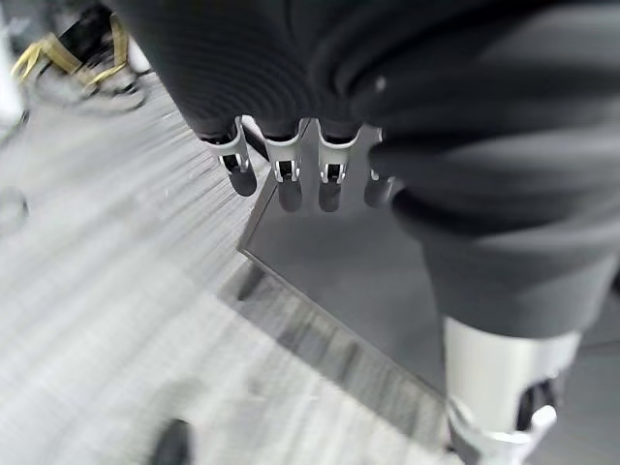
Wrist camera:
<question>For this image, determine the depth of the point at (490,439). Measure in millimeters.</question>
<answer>about 94 mm</answer>
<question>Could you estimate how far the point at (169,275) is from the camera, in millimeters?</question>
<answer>about 631 mm</answer>
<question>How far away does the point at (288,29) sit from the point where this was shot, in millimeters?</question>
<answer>about 54 mm</answer>
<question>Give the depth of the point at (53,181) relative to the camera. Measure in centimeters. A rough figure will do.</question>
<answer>about 63 cm</answer>
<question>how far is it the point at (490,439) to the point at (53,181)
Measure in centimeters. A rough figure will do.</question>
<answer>about 83 cm</answer>
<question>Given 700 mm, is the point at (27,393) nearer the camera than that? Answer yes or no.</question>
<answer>yes</answer>
